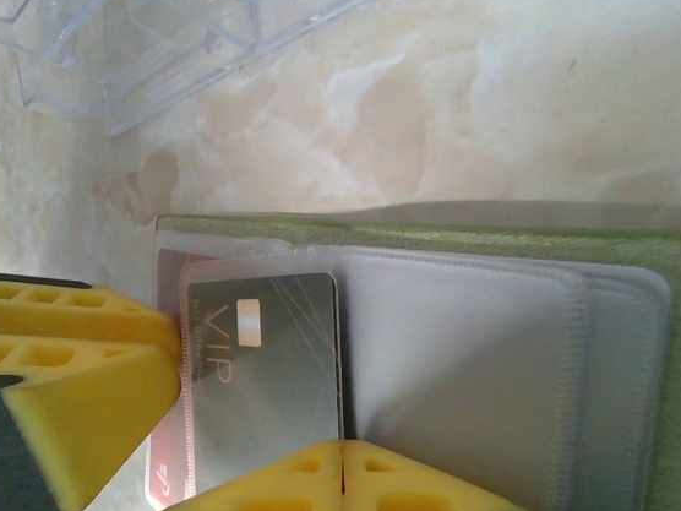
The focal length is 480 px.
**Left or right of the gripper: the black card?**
Left

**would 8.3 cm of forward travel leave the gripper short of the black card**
No

